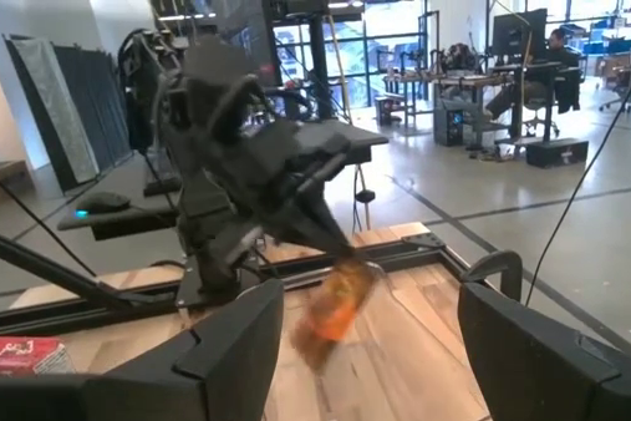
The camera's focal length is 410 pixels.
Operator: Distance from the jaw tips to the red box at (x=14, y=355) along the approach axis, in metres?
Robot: 0.192 metres
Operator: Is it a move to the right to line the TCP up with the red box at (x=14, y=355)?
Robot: No
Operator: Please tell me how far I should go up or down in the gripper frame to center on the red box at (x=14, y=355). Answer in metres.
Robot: 0.173 metres down
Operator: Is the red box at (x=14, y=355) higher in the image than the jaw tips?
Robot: No
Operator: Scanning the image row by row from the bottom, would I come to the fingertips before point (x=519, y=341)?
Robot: No
